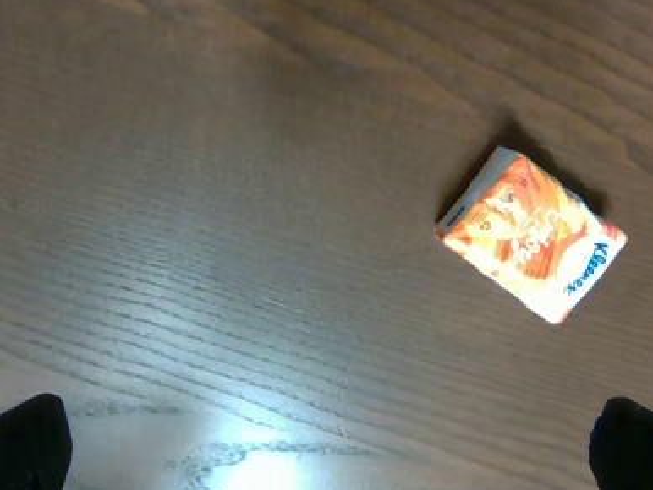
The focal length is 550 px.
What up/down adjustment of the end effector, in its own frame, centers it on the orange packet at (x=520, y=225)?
33 millimeters down
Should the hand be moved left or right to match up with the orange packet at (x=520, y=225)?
right
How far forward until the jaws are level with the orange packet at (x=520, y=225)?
approximately 153 millimeters
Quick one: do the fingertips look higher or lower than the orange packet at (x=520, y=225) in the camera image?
lower
